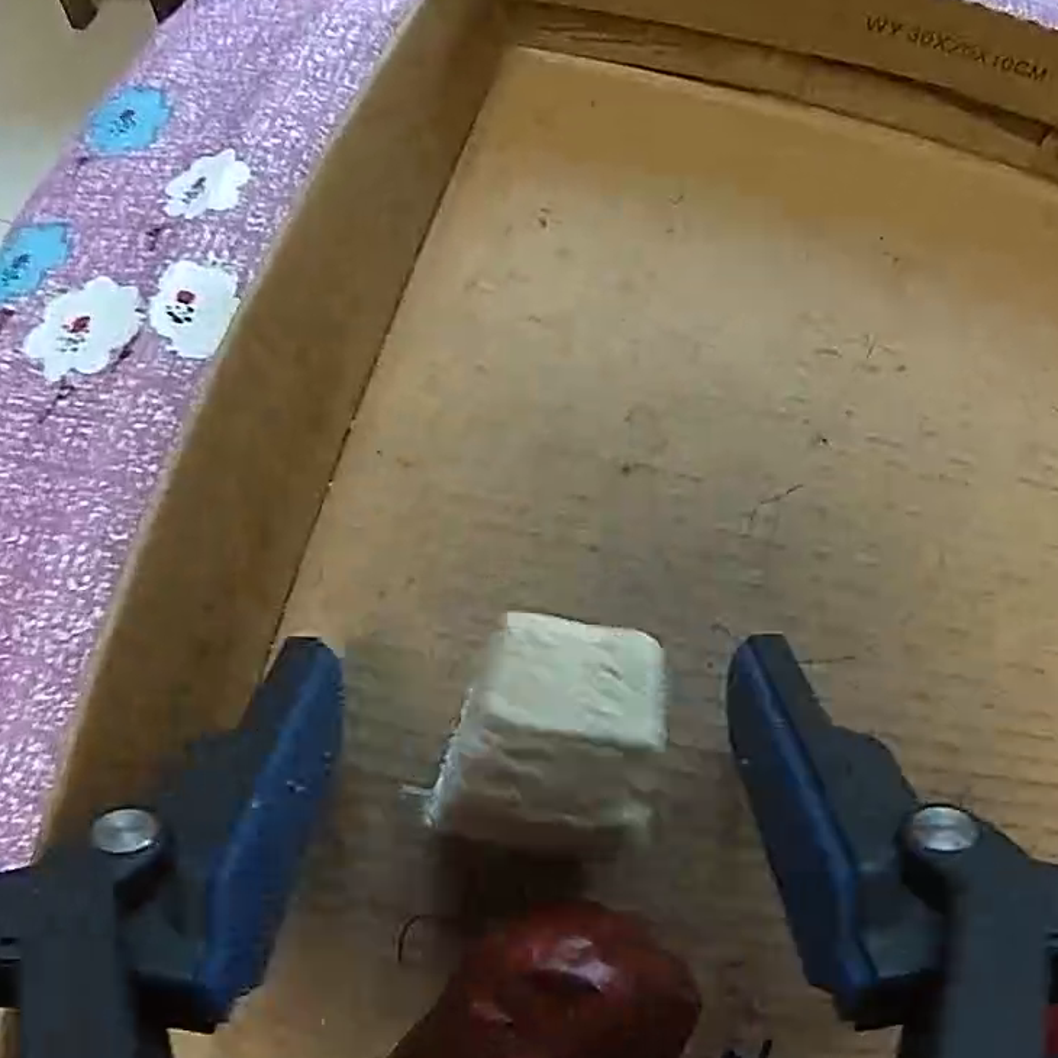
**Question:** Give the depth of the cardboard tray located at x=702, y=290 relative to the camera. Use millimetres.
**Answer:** It's 163 millimetres away.

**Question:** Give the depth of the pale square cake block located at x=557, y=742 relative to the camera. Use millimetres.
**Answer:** It's 95 millimetres away.

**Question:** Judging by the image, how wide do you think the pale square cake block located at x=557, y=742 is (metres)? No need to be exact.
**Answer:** I'd put it at 0.02 metres.

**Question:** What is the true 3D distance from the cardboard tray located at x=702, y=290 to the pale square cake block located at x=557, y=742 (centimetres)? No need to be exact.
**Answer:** Approximately 10 centimetres.

